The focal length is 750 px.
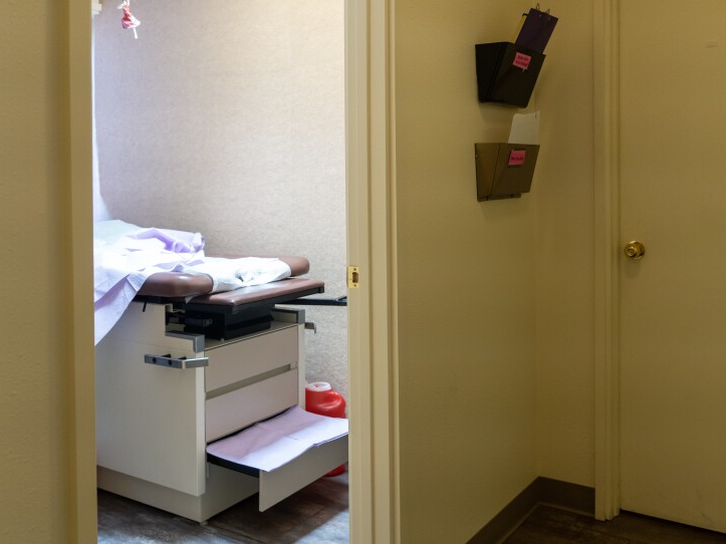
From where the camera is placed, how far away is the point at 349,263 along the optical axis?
6.50 feet

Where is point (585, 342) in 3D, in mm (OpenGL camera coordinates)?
(821, -261, -2718)

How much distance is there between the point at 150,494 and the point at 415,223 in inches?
63.7

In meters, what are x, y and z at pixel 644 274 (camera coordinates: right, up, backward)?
(1.00, -0.01, -2.63)

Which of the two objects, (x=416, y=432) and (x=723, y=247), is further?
(x=723, y=247)

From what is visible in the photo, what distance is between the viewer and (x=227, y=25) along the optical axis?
363 centimetres

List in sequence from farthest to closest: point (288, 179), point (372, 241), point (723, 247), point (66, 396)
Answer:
point (288, 179) > point (723, 247) > point (372, 241) > point (66, 396)

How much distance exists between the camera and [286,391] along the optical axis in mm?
3029

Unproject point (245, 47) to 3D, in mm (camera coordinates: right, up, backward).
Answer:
(-561, 1074, -3585)

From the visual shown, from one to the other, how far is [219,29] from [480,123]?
6.08ft

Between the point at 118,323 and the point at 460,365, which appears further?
the point at 118,323

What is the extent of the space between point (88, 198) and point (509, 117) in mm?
1731

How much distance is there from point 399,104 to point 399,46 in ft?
0.48

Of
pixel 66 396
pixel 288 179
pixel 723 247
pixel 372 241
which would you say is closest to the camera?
pixel 66 396

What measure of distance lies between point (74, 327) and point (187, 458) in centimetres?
166

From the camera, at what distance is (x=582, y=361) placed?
8.96 feet

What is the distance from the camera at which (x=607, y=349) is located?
104 inches

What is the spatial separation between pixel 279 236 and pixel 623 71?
5.64 ft

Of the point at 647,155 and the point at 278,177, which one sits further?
the point at 278,177

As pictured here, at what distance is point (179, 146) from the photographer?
3864mm

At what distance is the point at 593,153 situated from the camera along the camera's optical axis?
2.63 meters

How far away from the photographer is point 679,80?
2510 millimetres

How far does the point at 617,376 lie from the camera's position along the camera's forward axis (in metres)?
2.69
